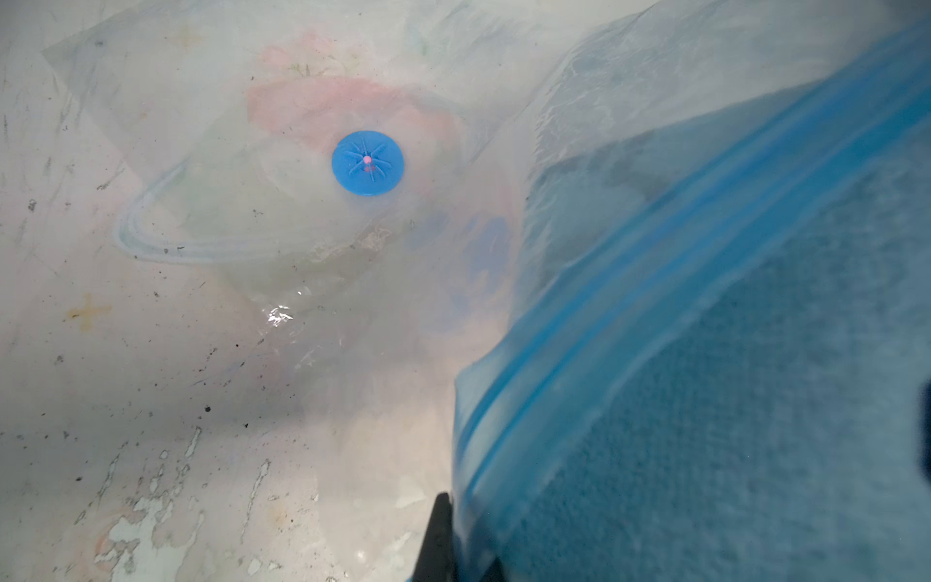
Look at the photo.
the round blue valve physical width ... 5.5 cm
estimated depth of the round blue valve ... 25.6 cm
